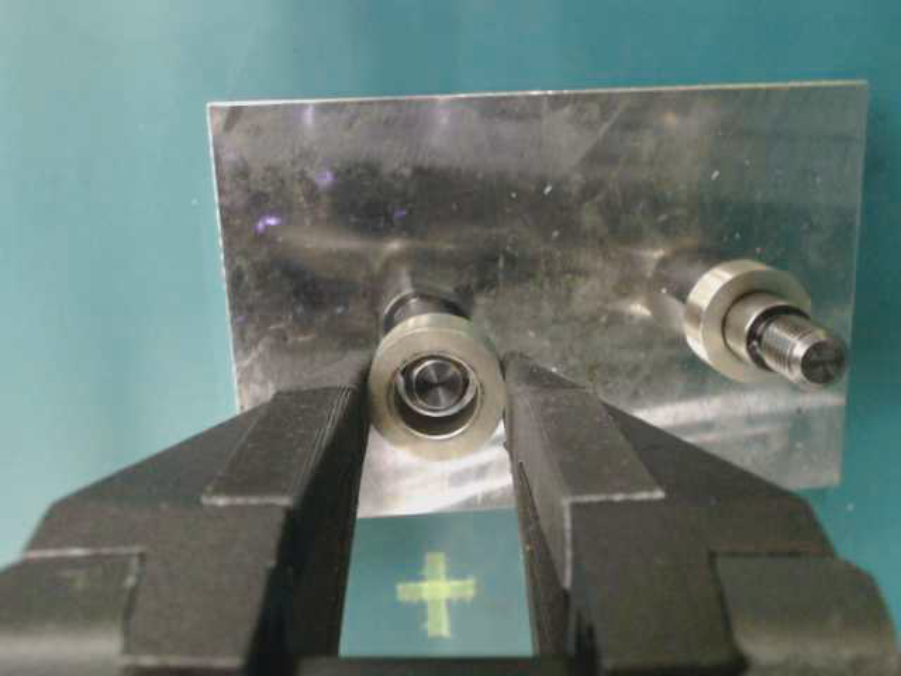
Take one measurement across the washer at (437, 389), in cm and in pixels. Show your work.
Real span ≈ 2.5 cm
Edge pixels: (437, 313), (437, 459)
Span in the image = 459 - 313 = 146 px
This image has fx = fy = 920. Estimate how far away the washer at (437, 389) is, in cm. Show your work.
Distance = focal length · real span / span in the image = 920 · 2.5 / 146 = 15.8 cm
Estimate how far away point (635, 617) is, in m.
0.078
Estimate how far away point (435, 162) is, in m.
0.204
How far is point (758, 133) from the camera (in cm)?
20.9
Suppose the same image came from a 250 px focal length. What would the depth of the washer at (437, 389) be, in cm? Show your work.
Distance = focal length · real span / span in the image = 250 · 2.5 / 146 = 4.3 cm
